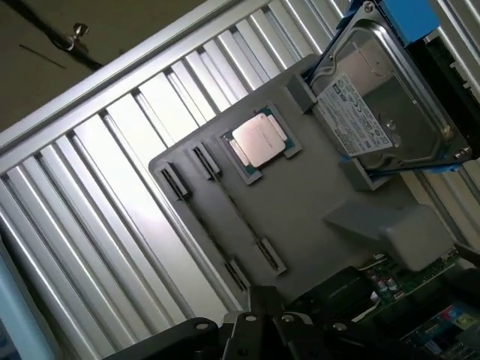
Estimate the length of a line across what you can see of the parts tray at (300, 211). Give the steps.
Actual size ≈ 16.7 cm
Edge pixels: (201, 247), (339, 155)
Size in the image = √((339 - 201)² + (247 - 155)²) = 166 px
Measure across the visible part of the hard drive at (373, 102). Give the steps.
Actual size ≈ 10.1 cm
Edge pixels: (333, 42), (417, 167)
Size in the image = √((417 - 333)² + (167 - 42)²) = 151 px
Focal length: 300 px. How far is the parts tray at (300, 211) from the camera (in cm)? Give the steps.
Depth = focal length · actual size / size in the image = 300 · 16.7 / 166 = 30.2 cm
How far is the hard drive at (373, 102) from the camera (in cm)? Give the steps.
Depth = focal length · actual size / size in the image = 300 · 10.1 / 151 = 20.1 cm
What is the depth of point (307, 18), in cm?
30.8
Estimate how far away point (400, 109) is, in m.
0.172
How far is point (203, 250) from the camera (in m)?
0.297
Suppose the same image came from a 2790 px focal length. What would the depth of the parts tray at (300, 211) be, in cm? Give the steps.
Depth = focal length · actual size / size in the image = 2790 · 16.7 / 166 = 280.7 cm
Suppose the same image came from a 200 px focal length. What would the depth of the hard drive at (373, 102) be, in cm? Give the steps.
Depth = focal length · actual size / size in the image = 200 · 10.1 / 151 = 13.4 cm
